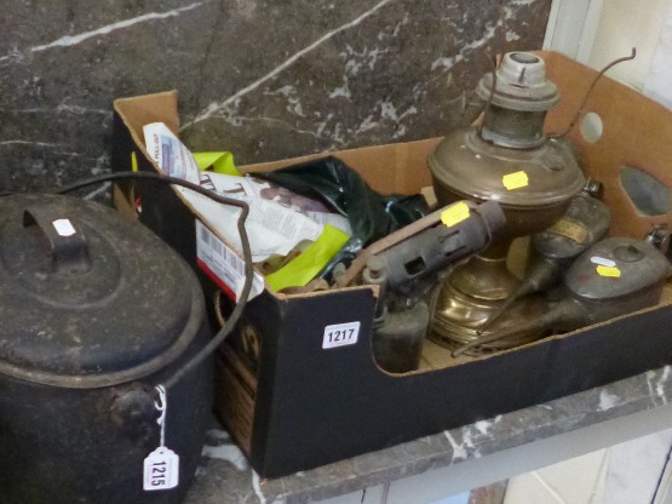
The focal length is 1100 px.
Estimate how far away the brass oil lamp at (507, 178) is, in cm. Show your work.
Edges: (532, 52), (455, 349)
Real span ≈ 34.6 cm
Apparent span = √((532 - 455)² + (349 - 52)²) = 307 px
Distance = focal length × real span / apparent span = 1100 × 34.6 / 307 = 124.0 cm
